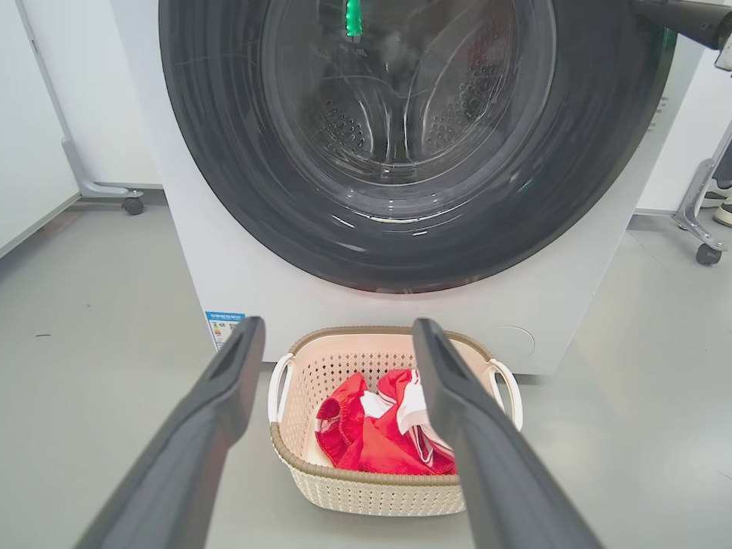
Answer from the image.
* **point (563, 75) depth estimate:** 36 cm
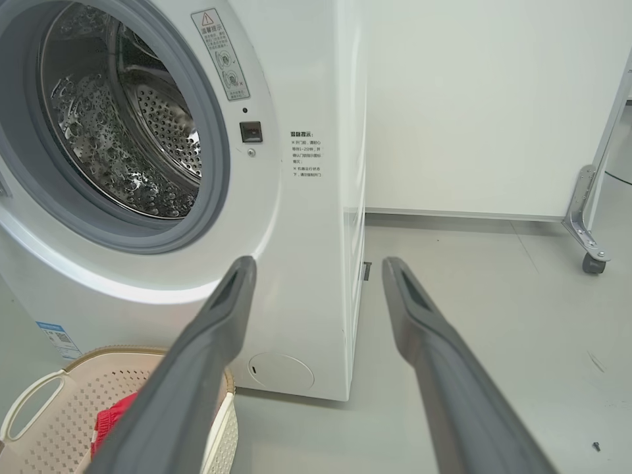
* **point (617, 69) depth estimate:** 68 cm
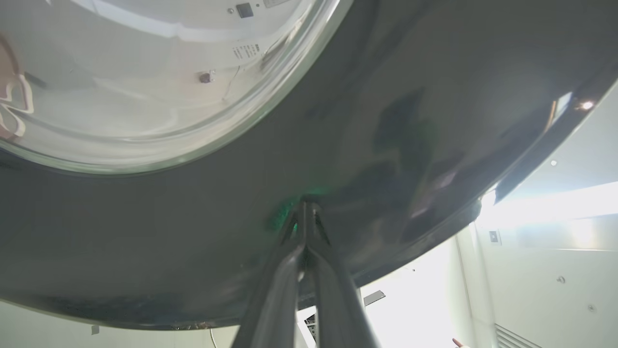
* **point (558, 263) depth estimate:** 187 cm
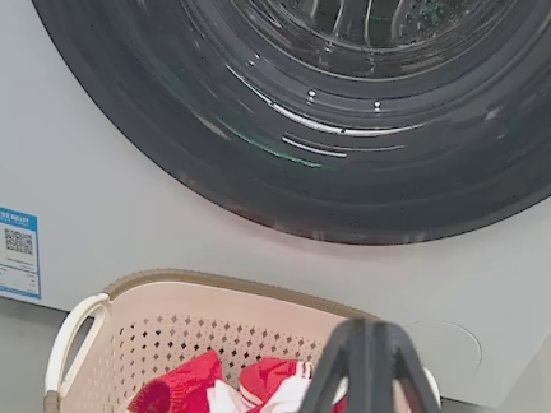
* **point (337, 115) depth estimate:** 52 cm
